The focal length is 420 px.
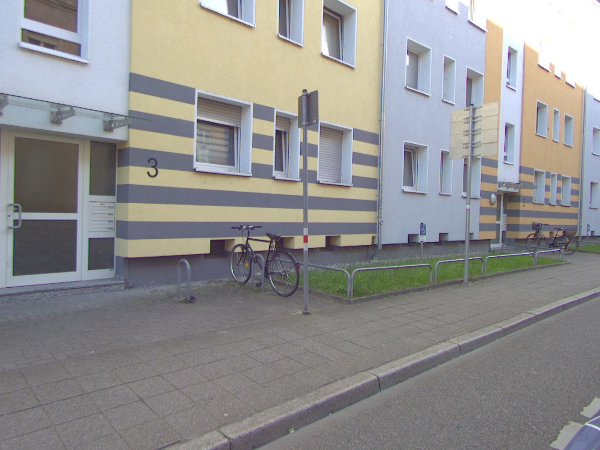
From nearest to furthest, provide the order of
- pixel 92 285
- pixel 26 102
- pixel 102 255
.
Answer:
pixel 26 102
pixel 92 285
pixel 102 255

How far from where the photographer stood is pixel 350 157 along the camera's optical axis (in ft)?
34.1

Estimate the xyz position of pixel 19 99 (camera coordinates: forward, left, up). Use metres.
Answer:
(5.17, 3.68, 1.59)

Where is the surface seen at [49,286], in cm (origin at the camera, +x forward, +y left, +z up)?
(559, 349, -84)

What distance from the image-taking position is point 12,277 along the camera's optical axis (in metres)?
5.57

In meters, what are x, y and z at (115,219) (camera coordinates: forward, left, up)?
(6.57, 3.00, 0.09)

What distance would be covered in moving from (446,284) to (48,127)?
7.30 meters

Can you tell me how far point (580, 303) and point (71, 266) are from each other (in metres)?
8.68

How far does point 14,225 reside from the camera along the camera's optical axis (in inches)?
216

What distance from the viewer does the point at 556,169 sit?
64.8 feet

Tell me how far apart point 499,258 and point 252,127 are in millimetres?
8481

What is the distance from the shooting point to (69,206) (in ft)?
19.7

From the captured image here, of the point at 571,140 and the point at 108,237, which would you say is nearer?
the point at 108,237

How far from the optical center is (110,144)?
6517 millimetres

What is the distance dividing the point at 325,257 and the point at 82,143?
5.82 metres

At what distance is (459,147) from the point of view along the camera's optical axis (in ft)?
29.9

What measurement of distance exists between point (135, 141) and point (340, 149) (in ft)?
17.8

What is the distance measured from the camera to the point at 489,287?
840cm

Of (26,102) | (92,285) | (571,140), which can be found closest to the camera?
(26,102)

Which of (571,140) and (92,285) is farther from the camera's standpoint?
(571,140)

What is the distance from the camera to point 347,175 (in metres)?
10.5

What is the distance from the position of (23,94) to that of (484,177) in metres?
14.0

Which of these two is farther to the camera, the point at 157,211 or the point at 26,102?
the point at 157,211
